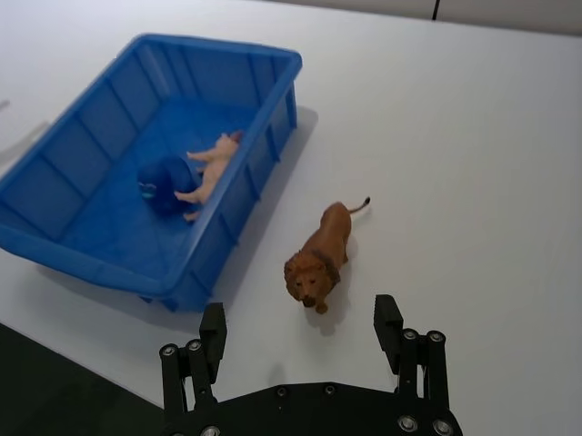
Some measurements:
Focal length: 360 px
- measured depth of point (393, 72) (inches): 16
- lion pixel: (319, 253)
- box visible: yep
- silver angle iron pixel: not visible
